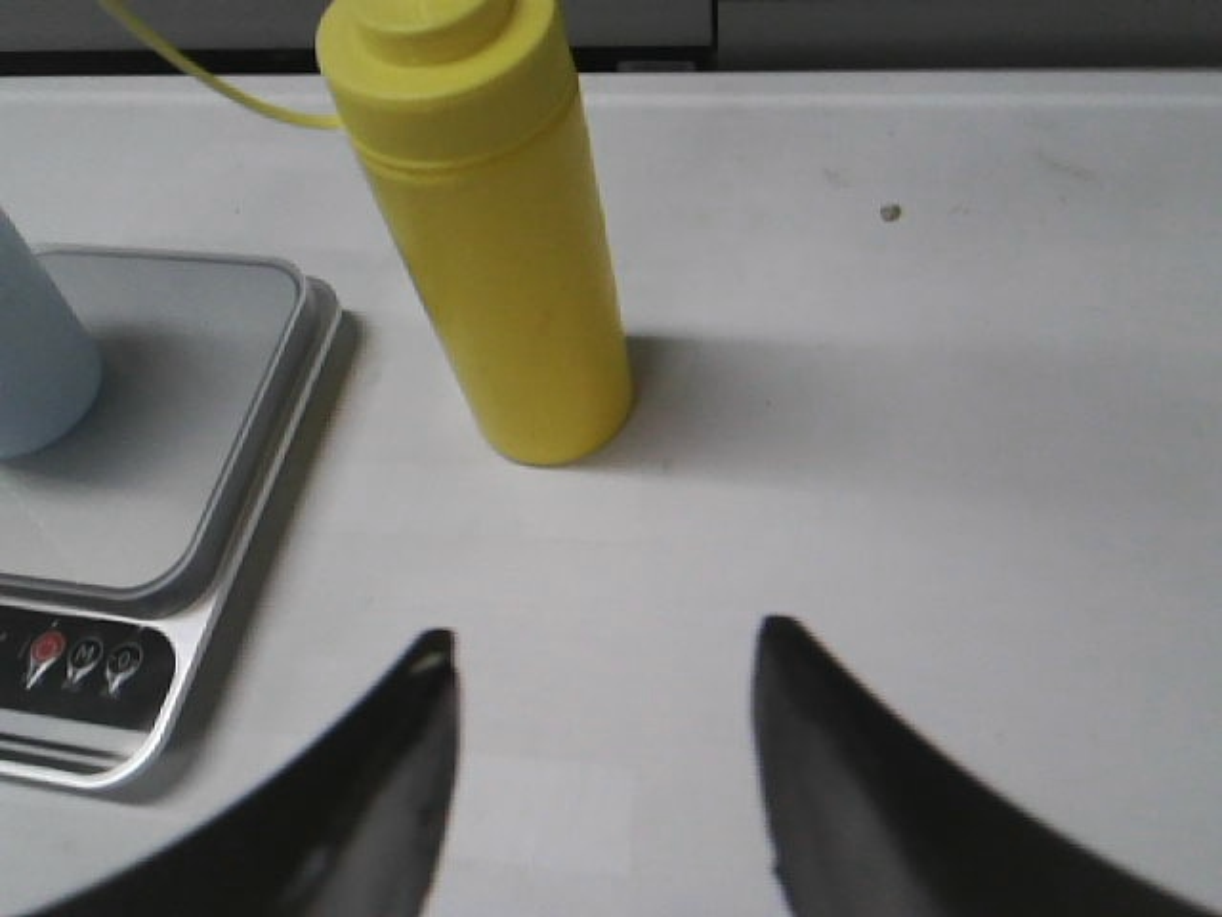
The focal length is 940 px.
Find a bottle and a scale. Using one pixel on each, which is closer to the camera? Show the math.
Bottle: at (455, 94), depth ≈ 21.5 cm
Scale: at (128, 520), depth ≈ 32.3 cm
Depths: 21.5 < 32.3
Closer to the camera: bottle
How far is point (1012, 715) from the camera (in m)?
0.286
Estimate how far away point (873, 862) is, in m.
0.071
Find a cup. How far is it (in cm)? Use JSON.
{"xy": [48, 354], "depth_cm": 31.9}
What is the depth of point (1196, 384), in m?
0.341
